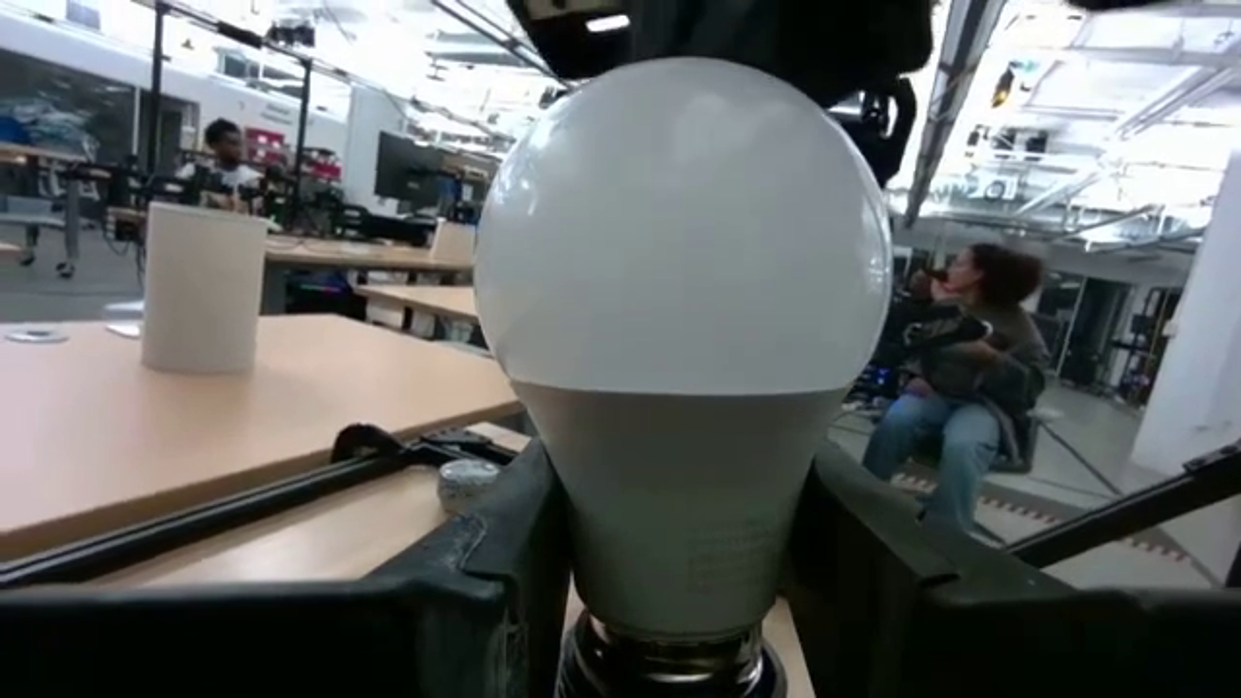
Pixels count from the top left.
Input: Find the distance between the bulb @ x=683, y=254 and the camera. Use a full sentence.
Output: The range from the camera to the bulb @ x=683, y=254 is 6.5 centimeters.
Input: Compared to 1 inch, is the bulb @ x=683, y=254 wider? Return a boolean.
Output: True
